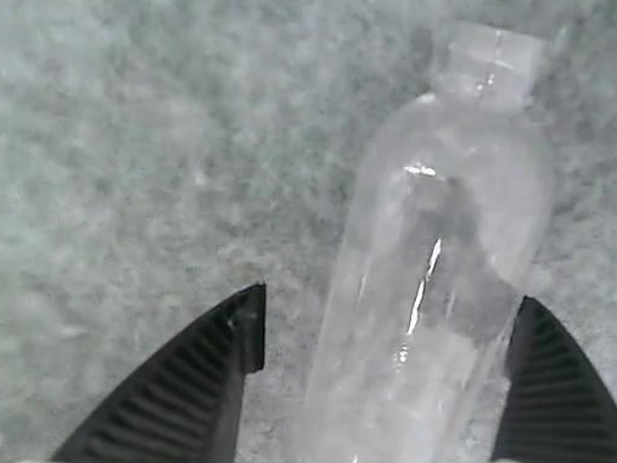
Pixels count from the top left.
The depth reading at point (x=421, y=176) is 13.2 cm.
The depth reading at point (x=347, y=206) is 14.6 cm.
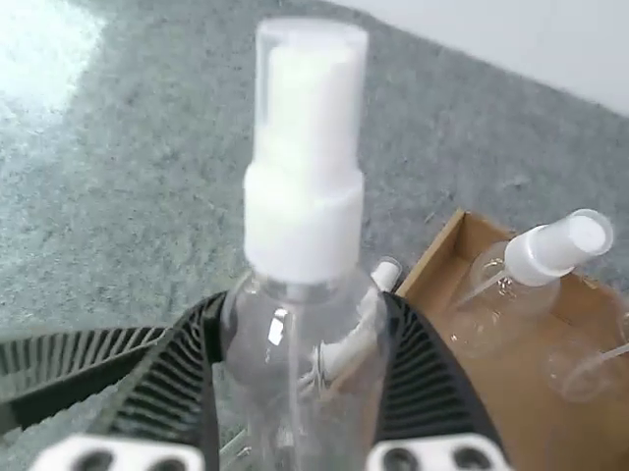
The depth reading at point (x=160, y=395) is 9.4 cm.
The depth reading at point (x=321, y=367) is 11.7 cm.
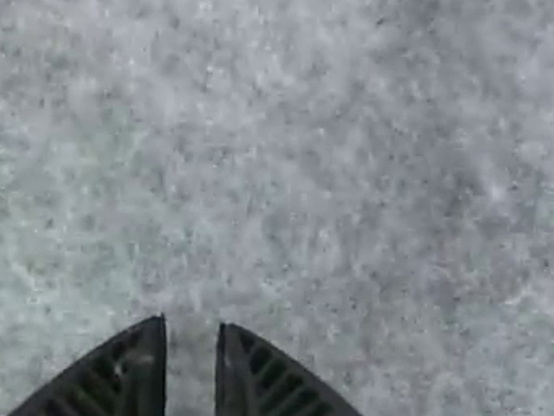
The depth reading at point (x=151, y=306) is 13.8 cm.
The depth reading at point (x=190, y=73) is 14.3 cm.
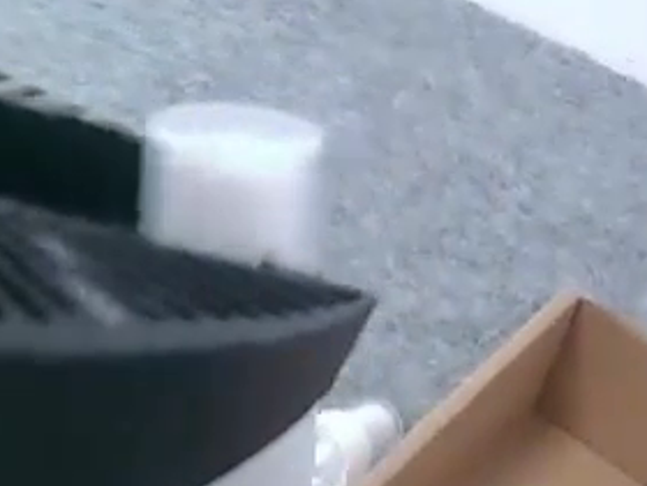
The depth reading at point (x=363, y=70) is 45.0 cm.
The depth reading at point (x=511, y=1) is 48.2 cm.
